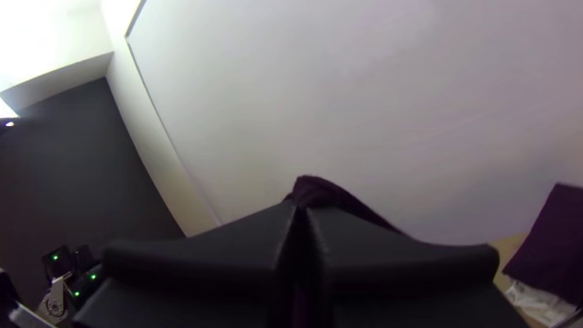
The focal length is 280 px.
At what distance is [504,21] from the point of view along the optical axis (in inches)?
15.33

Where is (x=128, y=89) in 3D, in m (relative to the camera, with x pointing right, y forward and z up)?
(-0.993, 1.455, 0.421)

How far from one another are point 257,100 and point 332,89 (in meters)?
0.269

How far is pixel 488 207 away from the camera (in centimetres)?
58.1

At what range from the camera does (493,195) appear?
0.562m

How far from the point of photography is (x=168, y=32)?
39.27 inches

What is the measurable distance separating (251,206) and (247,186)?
3.81 inches

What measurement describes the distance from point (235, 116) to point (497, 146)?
2.676 feet

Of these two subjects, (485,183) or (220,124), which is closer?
(485,183)

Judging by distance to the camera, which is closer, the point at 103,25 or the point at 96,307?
the point at 96,307

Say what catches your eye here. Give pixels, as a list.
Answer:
- shirt [316, 190]

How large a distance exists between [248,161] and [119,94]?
122.4cm

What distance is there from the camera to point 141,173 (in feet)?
5.679

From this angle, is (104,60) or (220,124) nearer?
(220,124)

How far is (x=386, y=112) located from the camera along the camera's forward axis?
644mm

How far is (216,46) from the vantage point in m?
0.870

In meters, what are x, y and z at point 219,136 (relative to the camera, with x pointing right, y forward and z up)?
(-0.280, 1.064, 0.104)

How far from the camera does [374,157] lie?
71.8 cm
